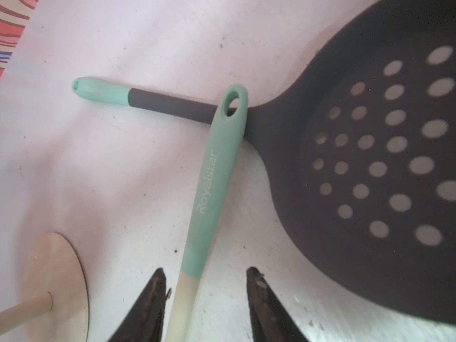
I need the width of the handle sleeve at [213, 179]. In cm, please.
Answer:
1.8 cm
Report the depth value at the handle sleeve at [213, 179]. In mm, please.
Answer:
117 mm
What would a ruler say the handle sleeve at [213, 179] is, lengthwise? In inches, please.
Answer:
4.5 in
